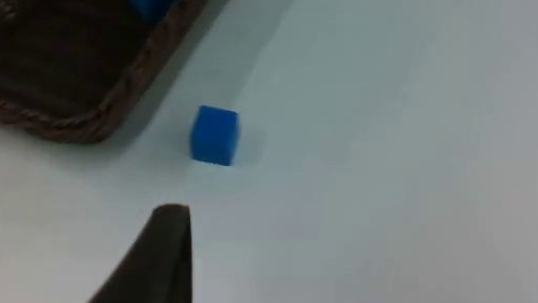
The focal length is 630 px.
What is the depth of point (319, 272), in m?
0.40
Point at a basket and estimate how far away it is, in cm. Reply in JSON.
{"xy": [27, 36], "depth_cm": 53.6}
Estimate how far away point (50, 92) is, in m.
0.49
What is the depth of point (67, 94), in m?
0.49
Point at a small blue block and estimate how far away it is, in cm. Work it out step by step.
Location: (215, 131)
Opposite edges: (209, 162), (219, 109)
Apparent span = √((219 − 209)² + (162 − 109)²) = 54 px
Physical span ≈ 3.9 cm
Depth = focal length × physical span / apparent span = 630 × 3.9 / 54 = 45.5 cm
